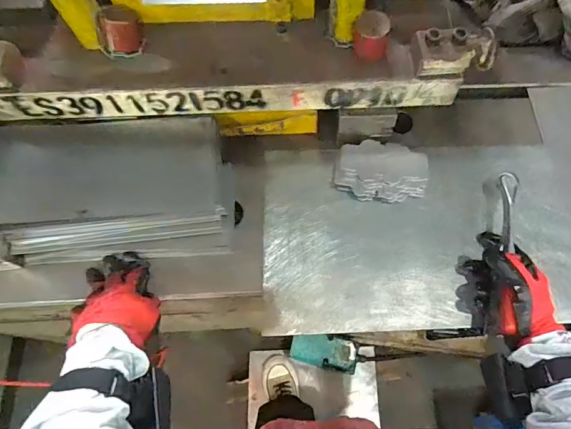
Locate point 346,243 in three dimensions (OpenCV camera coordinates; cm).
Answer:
(8.4, 3.9, 53.8)

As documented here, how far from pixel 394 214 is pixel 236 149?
0.803 feet

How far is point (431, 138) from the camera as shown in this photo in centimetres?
59.3

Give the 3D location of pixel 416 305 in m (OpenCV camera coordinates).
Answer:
(0.169, 0.117, 0.503)

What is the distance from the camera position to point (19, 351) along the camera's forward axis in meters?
1.475

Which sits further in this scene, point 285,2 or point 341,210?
point 341,210

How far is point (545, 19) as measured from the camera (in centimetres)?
62.2

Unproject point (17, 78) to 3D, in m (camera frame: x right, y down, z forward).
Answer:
(-0.297, -0.151, 0.495)

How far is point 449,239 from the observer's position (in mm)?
530

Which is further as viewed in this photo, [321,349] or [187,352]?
[187,352]

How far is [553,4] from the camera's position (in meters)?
0.606

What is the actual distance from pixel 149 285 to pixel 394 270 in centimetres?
32.0

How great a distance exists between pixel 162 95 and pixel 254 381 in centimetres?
98.2

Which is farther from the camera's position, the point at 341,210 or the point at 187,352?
the point at 187,352

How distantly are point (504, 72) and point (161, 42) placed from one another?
536 millimetres

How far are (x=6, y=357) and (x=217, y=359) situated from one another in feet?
2.267

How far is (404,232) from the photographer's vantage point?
1.772 ft

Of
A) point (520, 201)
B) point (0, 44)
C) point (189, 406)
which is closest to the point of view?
point (0, 44)

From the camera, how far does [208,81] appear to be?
0.499 m

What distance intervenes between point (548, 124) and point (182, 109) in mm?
529

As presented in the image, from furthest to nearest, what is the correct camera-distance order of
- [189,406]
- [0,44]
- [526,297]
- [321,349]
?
[189,406] > [321,349] > [0,44] > [526,297]

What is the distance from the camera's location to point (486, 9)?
2.156 ft

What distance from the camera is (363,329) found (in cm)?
50.2
